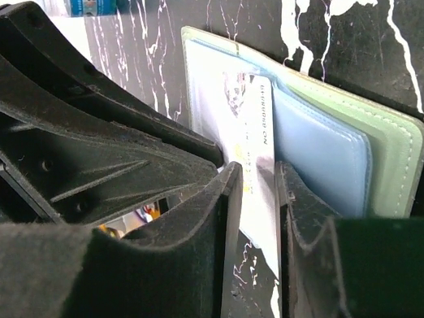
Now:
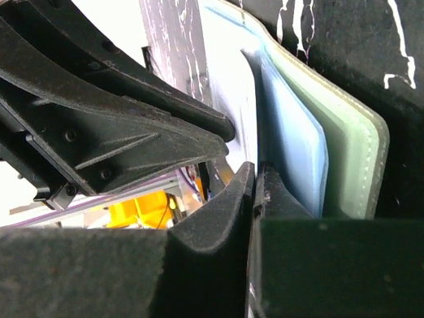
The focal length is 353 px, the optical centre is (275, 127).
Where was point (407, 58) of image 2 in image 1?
[423, 114]
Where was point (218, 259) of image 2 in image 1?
on the gripper
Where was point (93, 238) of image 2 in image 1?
on the gripper
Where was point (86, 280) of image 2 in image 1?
on the gripper
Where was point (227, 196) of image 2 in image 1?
on the gripper
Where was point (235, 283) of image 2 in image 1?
on the gripper
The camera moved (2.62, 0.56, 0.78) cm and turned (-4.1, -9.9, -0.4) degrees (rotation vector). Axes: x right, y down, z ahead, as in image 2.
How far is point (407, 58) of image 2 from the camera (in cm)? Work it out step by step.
Match in image 1: (423, 114)
Lens distortion: small
Corrected for the turn = (423, 114) rotated by (4.1, 9.9, 0.4) degrees = (502, 87)
Parallax in x = 502 - 407 = 95 px
Pixels from centre = 502 - 275 = 227 px
Depth = (focal length * move right - pixels from centre * move ahead) / parallax = (353 * 2.62 - 227 * 0.78) / 95 = (924.86 - 177.06) / 95 = 747.8 / 95 = 7.9 cm
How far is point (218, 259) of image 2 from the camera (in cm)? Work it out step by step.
Match in image 1: it moves with the camera, so can't triangulate
Depth by eye ≈ 4.6 cm
